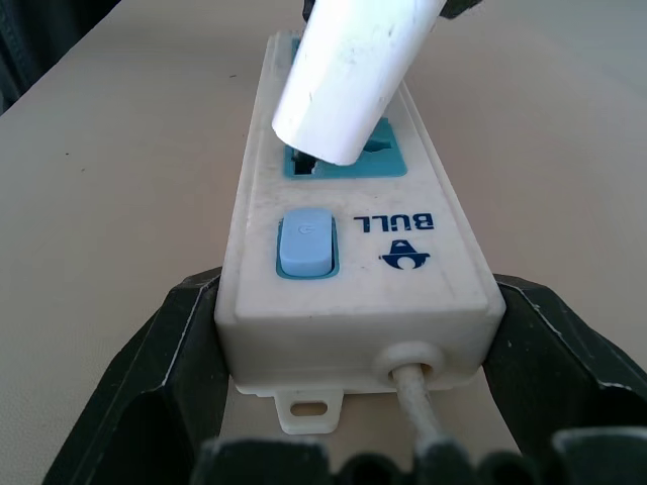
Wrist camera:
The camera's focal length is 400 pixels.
**Question:** Wiping the photo from its right edge toward its left edge, which gets reached sooner, the power strip or the blue switch?
**Answer:** the power strip

**Question:** Starting at the power strip and applying the offset to the blue switch twice, on which side of the blue switch do you land, left or right?
**Answer:** left

